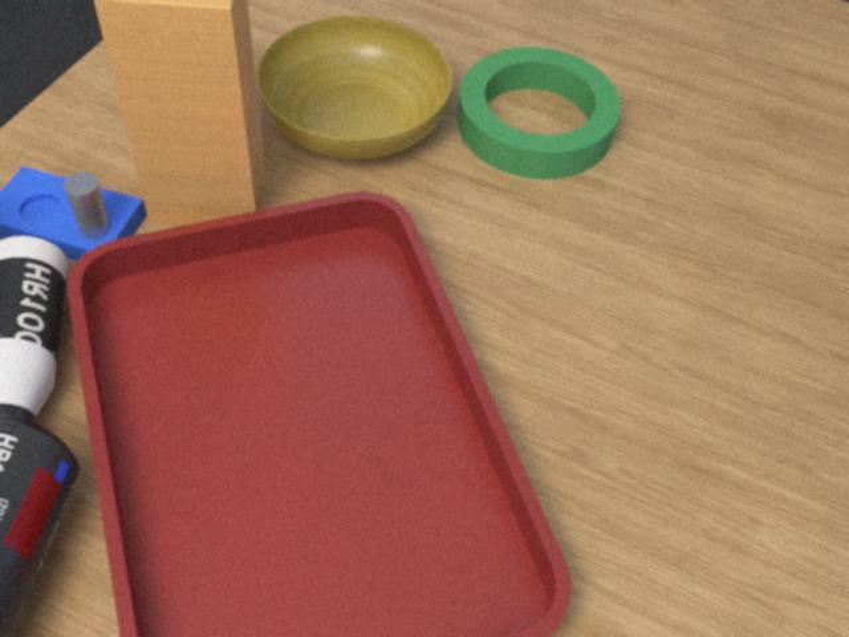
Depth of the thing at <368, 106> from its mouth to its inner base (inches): 1.4
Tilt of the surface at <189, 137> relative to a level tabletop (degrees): 90
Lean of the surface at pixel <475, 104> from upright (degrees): 90
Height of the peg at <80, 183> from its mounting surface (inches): 1.5
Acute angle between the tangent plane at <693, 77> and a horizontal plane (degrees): 0
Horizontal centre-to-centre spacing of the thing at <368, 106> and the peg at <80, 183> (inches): 7.7
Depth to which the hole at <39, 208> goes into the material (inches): 0.2
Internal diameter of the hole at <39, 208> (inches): 0.9
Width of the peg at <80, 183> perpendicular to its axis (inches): 0.8
